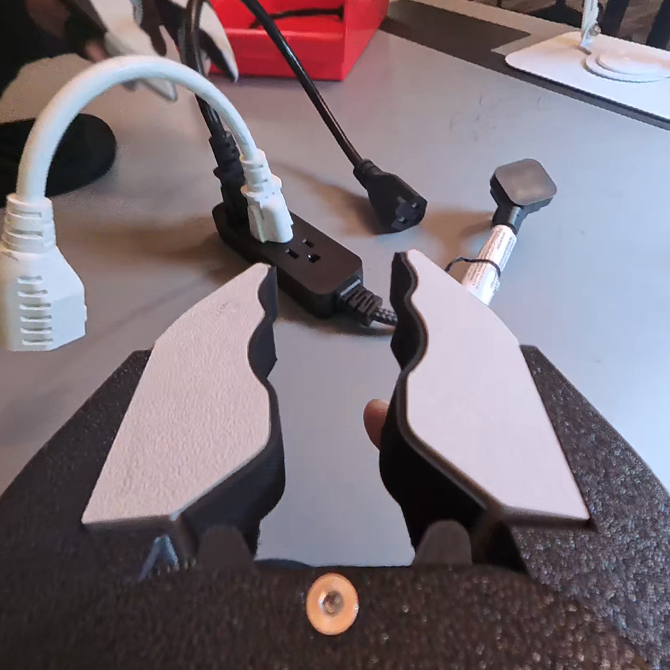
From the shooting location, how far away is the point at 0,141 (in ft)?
1.234

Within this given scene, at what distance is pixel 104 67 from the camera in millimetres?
153

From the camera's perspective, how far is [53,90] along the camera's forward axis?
0.494 m

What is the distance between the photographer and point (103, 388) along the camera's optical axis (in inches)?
3.30

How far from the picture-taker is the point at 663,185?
0.320m

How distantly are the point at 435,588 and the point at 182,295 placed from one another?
0.255 metres

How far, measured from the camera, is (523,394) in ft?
0.266

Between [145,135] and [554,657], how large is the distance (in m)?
0.478

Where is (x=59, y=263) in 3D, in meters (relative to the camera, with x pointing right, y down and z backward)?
(-0.112, -0.030, -0.177)

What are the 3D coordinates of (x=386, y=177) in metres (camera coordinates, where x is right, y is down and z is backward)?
(0.036, -0.113, -0.295)

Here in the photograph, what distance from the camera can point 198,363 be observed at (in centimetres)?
8.8

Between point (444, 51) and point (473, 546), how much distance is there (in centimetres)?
60.6

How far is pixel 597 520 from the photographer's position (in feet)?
0.207

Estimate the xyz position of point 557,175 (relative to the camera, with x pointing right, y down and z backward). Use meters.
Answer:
(0.181, -0.132, -0.337)

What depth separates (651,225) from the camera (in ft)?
0.965

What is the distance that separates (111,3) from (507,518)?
37.5 cm
